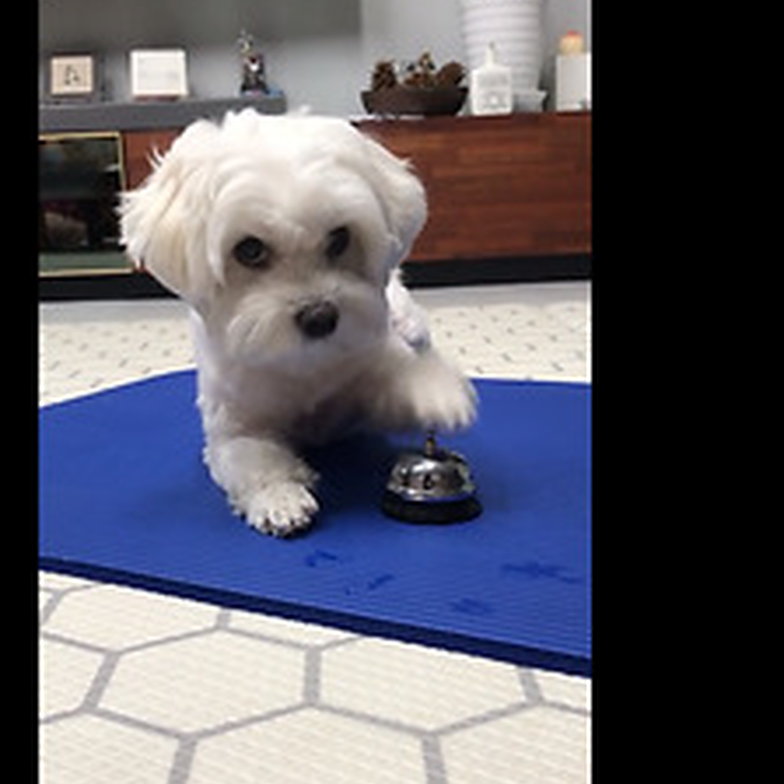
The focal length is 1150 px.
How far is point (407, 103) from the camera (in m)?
4.285
